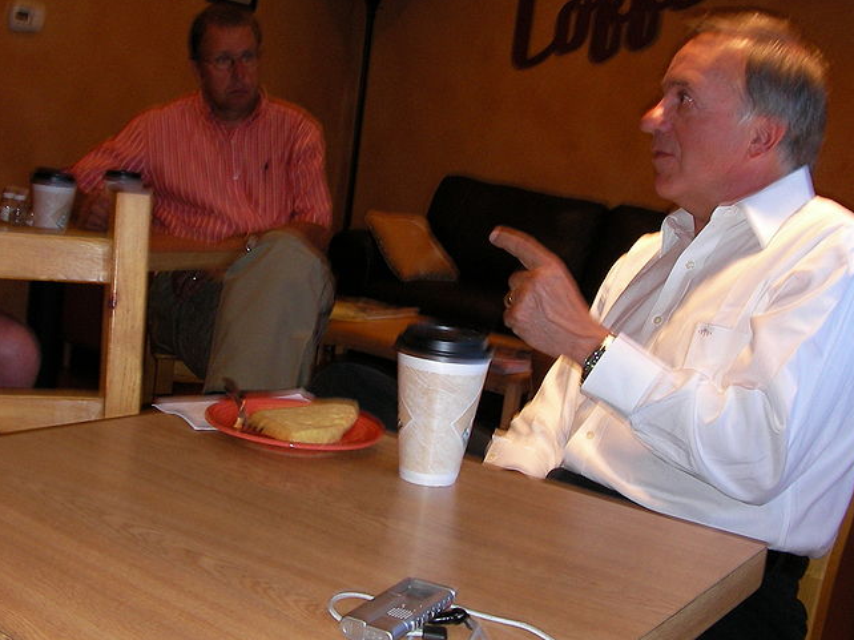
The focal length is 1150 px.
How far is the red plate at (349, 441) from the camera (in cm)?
123.5
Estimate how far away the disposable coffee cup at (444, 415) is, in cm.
111.3
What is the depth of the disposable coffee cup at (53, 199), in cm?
256.2
